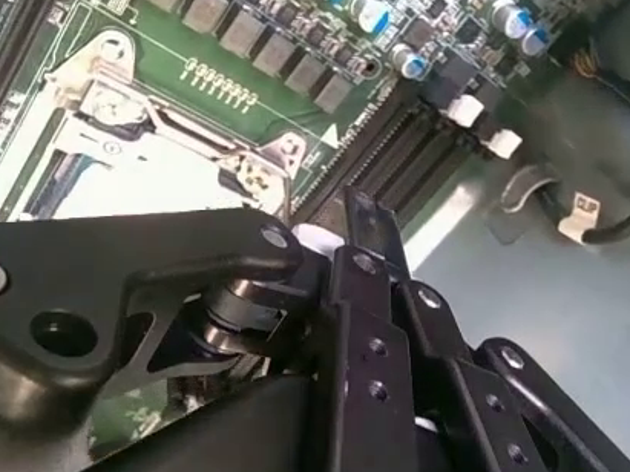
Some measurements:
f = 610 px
The point at 488,55 sits eighteen centimetres from the camera.
Between the point at 184,55 and the point at 71,339, the object deeper in the scene is the point at 184,55.
The point at 488,55 and the point at 62,131 sit about twelve centimetres from each other.
Measured in 3D, the distance from the point at 184,55 to the point at 445,109 is seven centimetres.
The real-world distance between the point at 71,339 and the point at 584,342 is approximately fourteen centimetres.
Measured from the camera, the point at 62,131 is fifteen centimetres away.
The point at 445,109 sits seventeen centimetres from the camera.
